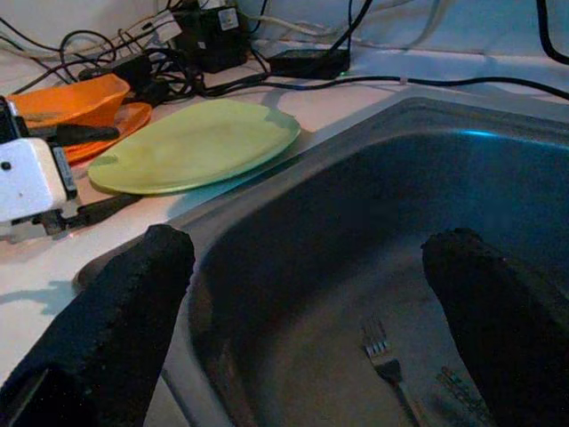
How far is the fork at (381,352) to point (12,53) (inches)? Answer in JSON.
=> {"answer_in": 32.8}
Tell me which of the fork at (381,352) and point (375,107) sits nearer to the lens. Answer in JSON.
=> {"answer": "fork at (381,352)"}
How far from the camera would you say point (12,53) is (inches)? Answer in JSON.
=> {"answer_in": 26.8}
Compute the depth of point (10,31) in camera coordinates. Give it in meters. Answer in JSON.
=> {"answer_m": 0.666}
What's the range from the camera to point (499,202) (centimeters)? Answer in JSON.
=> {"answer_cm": 37.5}
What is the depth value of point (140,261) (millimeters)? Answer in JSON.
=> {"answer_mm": 77}
